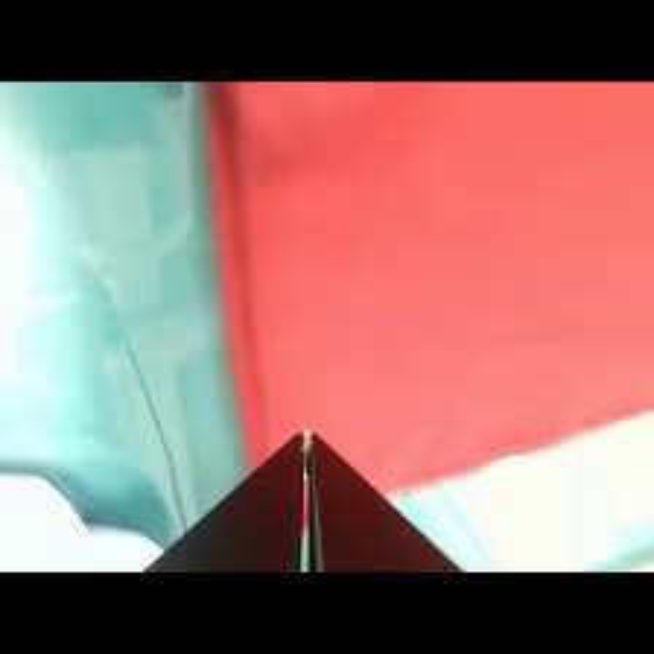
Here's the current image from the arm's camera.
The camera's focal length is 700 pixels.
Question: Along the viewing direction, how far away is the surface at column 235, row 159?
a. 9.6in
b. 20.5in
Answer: a.

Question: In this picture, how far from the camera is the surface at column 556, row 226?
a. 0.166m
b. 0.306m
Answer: b.

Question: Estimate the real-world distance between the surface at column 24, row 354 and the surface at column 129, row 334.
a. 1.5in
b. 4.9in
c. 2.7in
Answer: a.

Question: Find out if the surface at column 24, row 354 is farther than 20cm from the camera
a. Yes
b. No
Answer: a.

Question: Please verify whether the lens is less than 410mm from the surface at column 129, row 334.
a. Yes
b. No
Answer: a.

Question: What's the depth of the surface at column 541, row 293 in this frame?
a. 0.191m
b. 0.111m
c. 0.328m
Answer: c.

